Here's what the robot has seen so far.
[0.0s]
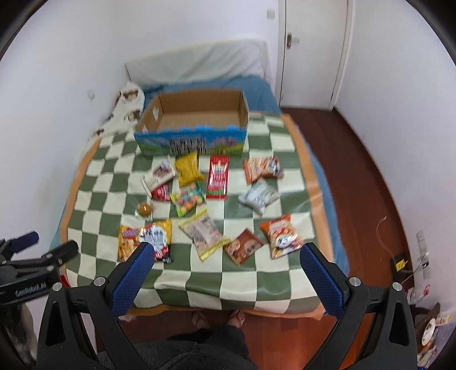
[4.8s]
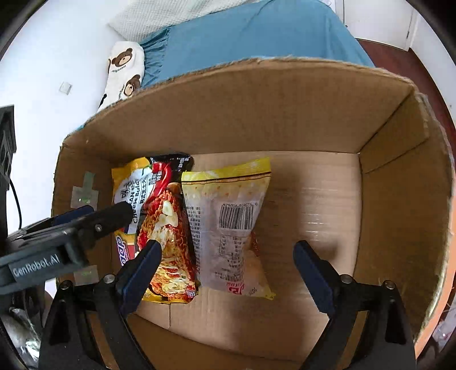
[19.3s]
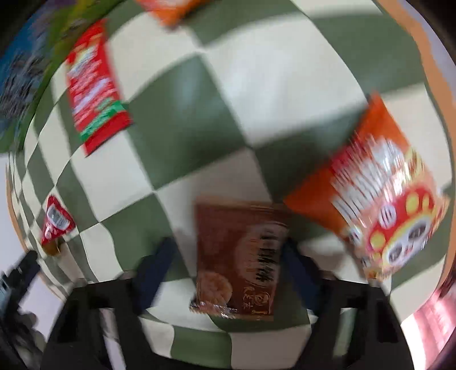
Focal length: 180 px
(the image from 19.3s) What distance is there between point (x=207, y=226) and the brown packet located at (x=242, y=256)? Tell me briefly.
Somewhere around 1.3 inches.
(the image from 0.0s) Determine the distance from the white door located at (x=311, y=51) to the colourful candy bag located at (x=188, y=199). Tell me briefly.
About 81.9 inches.
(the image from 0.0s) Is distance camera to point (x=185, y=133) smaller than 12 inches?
nope
